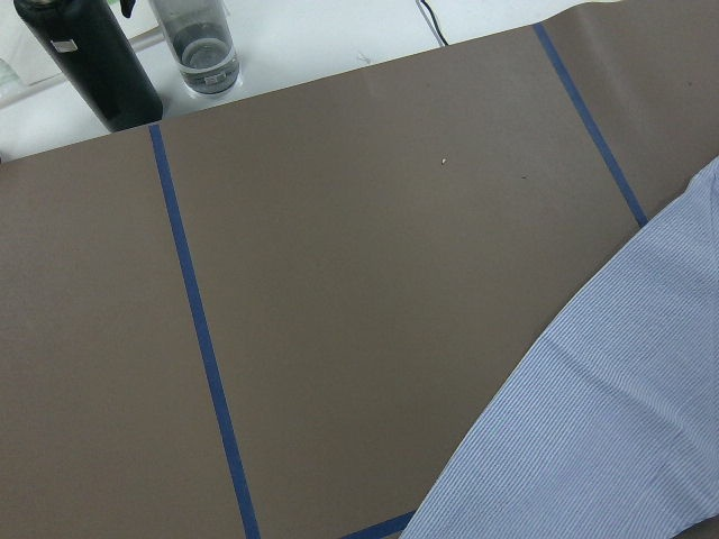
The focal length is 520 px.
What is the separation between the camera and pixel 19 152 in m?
0.59

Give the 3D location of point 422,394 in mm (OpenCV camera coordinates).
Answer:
(51, 99, 425)

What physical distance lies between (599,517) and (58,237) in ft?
1.65

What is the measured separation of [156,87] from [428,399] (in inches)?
19.15

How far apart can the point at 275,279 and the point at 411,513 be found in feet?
0.71

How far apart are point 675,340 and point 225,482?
1.269 feet

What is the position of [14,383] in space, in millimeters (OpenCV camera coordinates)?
(-281, 90, 422)

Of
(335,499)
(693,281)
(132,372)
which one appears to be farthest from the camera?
(693,281)

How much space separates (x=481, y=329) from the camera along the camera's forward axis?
0.44 m

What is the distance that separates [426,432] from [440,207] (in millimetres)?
199

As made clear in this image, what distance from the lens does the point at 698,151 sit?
0.50m

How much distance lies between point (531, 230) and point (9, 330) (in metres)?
0.46

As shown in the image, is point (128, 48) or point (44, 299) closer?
point (44, 299)

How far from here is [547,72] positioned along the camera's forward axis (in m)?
0.53

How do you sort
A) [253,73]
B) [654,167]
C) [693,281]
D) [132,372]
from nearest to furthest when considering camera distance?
1. [132,372]
2. [693,281]
3. [654,167]
4. [253,73]

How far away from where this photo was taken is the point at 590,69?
1.731ft

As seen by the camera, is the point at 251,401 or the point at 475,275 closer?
the point at 251,401

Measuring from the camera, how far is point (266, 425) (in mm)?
416

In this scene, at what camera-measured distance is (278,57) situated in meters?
0.65

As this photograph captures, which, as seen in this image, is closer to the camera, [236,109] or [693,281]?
[693,281]

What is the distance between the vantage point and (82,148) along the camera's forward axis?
48.9cm

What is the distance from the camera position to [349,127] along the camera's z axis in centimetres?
50.2

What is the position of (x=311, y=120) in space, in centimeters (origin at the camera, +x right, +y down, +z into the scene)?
(-4.7, -14.6, 50.4)
